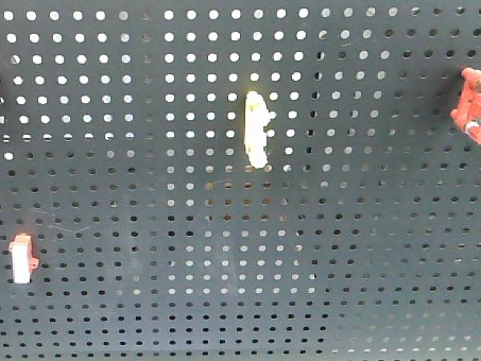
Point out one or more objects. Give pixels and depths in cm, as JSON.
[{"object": "yellow terminal block", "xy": [255, 138], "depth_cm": 36.7}, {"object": "red terminal block", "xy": [475, 108], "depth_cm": 37.3}]
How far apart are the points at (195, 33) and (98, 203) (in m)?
0.16
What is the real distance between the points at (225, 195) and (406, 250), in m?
0.17
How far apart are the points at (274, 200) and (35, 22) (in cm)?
23.2
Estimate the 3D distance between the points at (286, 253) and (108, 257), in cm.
15.5
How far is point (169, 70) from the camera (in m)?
0.39
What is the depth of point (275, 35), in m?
0.37
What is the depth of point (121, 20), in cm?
36.6
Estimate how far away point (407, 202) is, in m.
0.44
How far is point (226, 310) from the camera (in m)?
0.49
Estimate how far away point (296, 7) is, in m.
0.37
